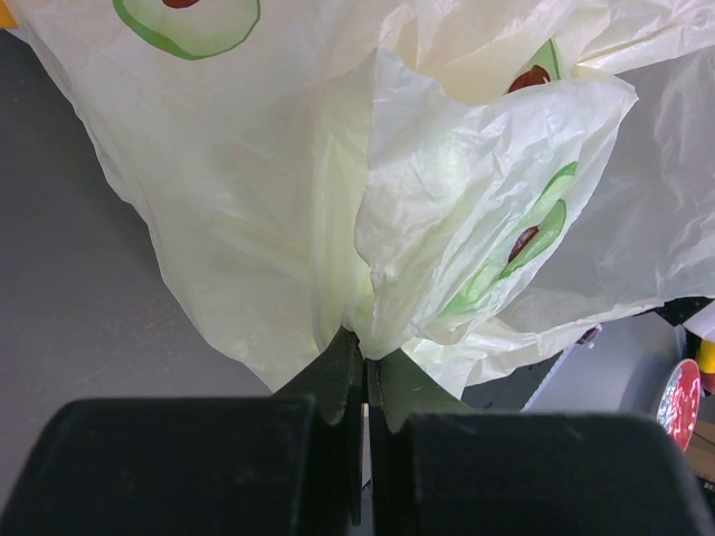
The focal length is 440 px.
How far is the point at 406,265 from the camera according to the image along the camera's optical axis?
10.4 cm

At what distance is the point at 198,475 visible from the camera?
0.100ft

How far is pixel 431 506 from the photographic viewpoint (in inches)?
1.21

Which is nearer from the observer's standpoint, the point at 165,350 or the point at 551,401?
the point at 165,350

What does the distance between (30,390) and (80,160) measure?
124mm

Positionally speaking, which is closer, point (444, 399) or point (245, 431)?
point (245, 431)

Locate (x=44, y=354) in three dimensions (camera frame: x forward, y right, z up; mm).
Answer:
(228, -169, -45)

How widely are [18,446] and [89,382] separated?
1.71 inches

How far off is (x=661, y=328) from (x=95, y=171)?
2.915ft

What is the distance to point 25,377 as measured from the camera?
22.5cm

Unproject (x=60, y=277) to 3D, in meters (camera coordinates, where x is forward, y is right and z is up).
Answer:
(0.228, -0.159, -0.005)

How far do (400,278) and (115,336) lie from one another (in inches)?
8.33

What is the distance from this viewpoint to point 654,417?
773 millimetres

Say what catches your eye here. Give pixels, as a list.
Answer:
- film [335,166]

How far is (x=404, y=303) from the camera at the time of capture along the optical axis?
106 millimetres

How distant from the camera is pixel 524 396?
0.523m

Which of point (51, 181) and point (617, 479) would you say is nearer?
point (617, 479)

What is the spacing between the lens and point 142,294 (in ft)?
0.830
